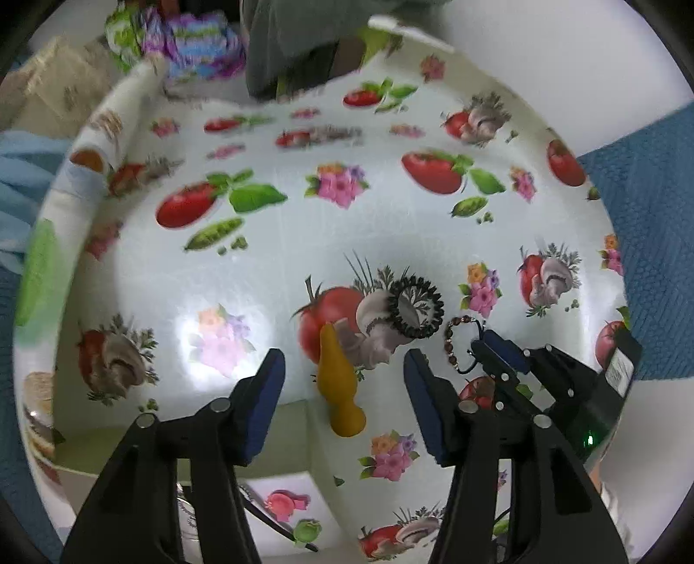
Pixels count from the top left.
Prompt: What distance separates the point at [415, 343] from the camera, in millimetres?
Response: 219 millimetres from the camera.

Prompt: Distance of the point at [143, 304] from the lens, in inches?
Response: Its depth is about 7.1 inches.

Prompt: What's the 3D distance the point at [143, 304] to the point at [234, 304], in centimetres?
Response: About 8.7 centimetres, straight-line.

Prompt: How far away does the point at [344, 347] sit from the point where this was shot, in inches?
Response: I'd estimate 8.1 inches.

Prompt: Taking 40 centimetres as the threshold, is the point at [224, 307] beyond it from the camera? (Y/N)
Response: N.

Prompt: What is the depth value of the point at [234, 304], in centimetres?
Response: That's 19.5 centimetres.

